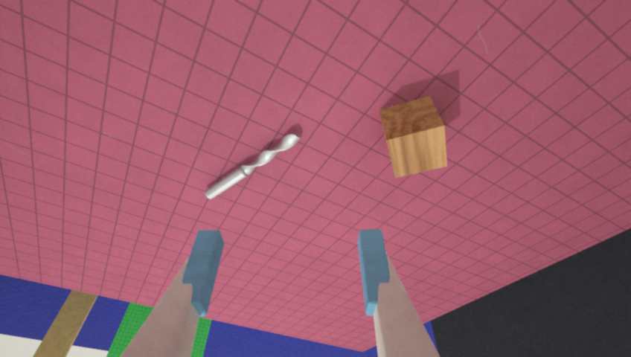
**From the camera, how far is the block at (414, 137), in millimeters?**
200 millimeters

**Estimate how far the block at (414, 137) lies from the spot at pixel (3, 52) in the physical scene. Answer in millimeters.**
268 millimeters

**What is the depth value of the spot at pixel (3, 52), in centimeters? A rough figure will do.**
20 centimeters

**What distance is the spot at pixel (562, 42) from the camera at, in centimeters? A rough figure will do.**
19 centimeters

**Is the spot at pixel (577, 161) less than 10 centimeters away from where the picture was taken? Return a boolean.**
false

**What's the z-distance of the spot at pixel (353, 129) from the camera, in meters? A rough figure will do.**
0.24 meters

